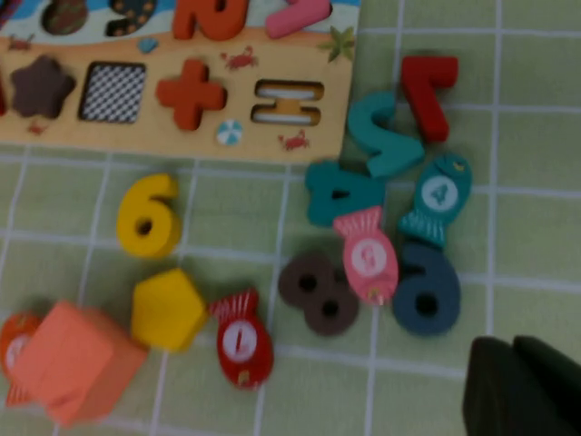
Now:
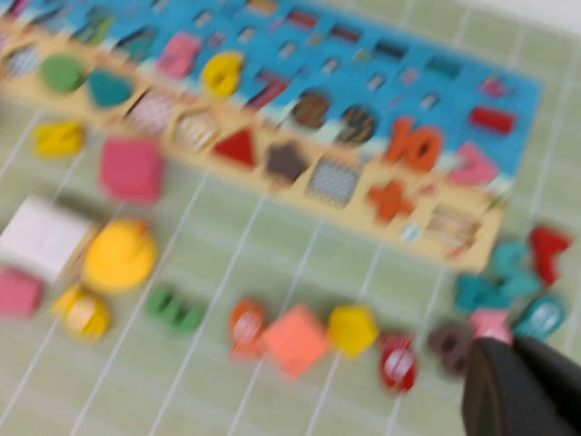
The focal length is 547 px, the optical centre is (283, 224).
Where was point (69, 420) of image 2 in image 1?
out of view
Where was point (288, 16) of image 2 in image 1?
out of view
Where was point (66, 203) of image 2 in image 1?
out of view
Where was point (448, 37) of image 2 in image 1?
out of view
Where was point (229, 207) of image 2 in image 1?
out of view
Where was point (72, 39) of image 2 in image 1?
out of view
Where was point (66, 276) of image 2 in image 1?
out of view
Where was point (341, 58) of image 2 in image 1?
out of view
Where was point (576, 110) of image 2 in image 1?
out of view
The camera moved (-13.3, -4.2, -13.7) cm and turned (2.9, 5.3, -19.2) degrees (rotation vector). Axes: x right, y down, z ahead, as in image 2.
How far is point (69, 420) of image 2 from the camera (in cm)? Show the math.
Same point in image 1: out of view, so can't triangulate
Depth ≈ 37.8 cm
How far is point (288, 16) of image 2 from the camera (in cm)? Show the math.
Same point in image 1: out of view, so can't triangulate
Depth ≈ 47.9 cm
